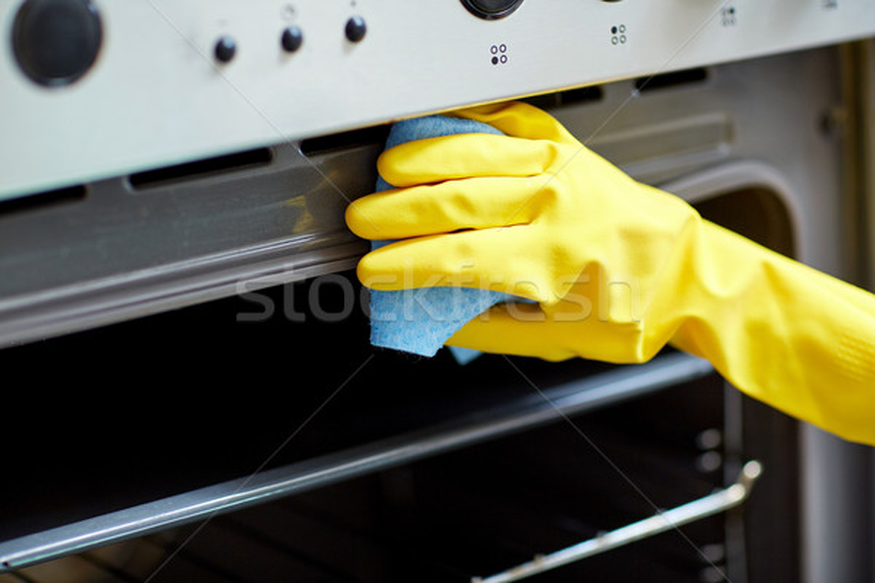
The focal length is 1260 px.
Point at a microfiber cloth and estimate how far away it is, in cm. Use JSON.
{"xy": [426, 305], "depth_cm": 55.3}
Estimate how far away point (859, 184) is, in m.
0.71
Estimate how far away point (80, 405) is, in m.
0.65
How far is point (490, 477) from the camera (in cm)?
71.8
